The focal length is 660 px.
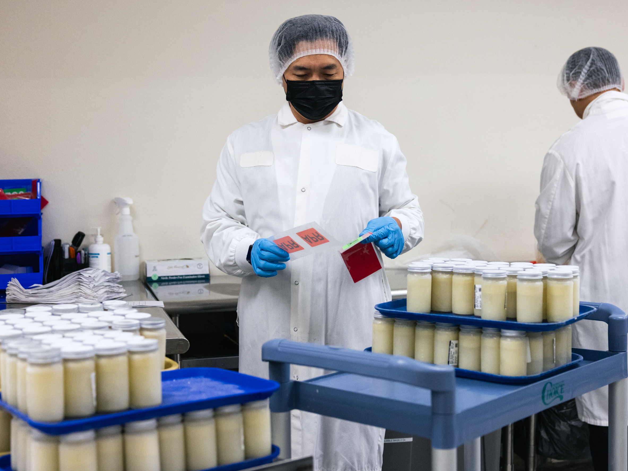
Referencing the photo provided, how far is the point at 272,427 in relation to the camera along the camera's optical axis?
1.39 meters

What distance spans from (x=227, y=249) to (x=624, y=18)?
2908 millimetres

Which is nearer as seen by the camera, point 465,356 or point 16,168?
point 465,356

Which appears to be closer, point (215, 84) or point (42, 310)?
point (42, 310)

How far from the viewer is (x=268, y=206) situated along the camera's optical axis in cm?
217

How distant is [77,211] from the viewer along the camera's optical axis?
300 cm

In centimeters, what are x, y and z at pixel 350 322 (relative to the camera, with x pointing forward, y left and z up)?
(211, -12, -28)

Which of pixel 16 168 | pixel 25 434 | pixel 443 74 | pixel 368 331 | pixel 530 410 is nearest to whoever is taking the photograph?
pixel 25 434

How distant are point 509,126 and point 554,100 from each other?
0.31 m

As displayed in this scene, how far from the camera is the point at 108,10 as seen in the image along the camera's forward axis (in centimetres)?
300

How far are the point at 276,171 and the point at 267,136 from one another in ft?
0.47

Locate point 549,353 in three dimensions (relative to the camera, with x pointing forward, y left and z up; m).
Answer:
(1.51, -0.53, -0.27)

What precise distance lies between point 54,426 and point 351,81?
8.88 ft

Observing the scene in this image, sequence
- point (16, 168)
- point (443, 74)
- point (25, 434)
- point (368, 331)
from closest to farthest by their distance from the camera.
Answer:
point (25, 434)
point (368, 331)
point (16, 168)
point (443, 74)

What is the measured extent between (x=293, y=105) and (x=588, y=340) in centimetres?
134

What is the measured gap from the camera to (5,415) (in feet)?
3.85

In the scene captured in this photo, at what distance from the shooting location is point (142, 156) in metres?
3.09

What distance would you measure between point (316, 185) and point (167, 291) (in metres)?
0.94

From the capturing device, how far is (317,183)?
215 cm

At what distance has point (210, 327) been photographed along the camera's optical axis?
312 centimetres

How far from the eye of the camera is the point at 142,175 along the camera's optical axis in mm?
3092

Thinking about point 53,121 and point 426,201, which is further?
point 426,201

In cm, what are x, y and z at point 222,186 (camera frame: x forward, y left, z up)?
(227, 31, 17)
